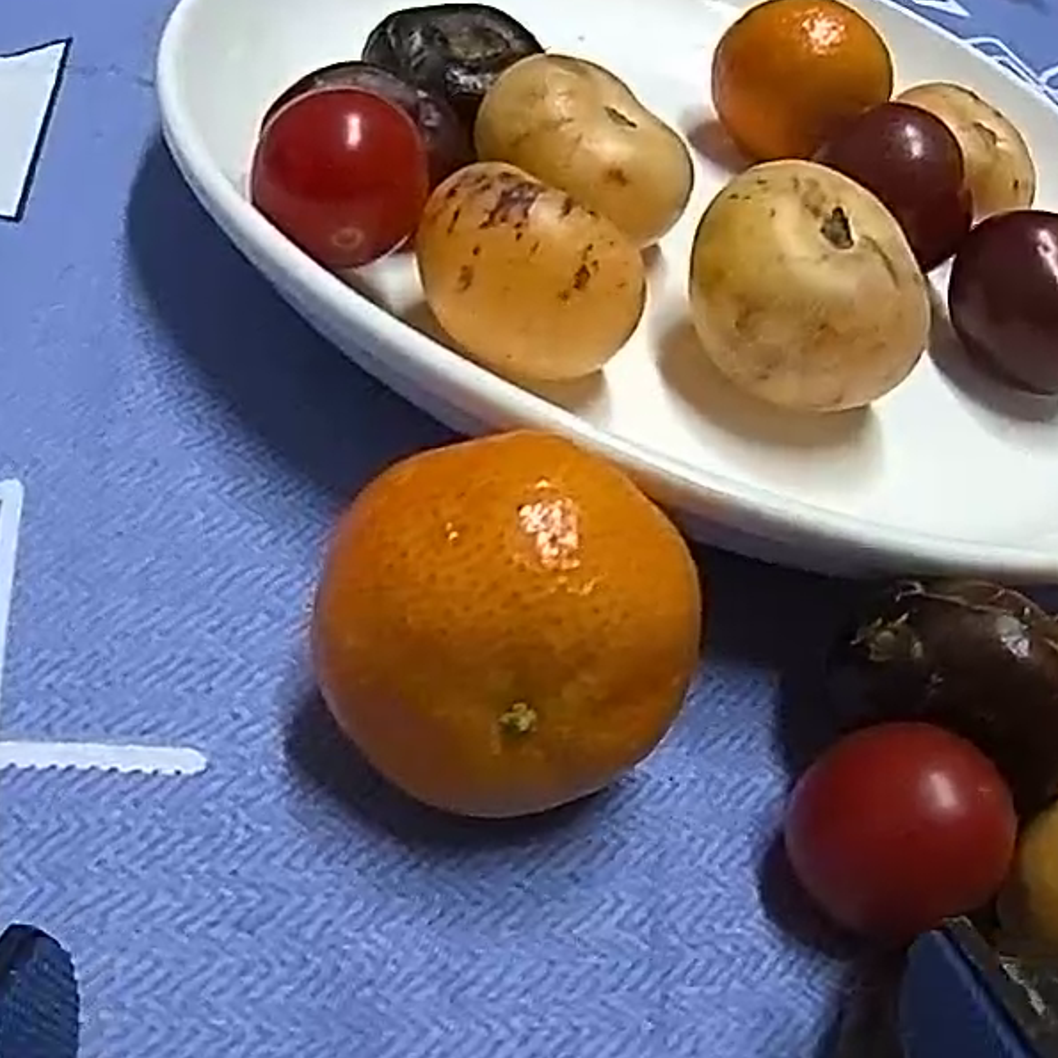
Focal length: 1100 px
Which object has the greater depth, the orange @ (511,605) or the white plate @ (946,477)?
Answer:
The white plate
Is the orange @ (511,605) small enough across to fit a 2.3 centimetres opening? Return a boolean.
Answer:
False
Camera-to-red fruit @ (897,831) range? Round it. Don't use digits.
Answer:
Thirteen centimetres
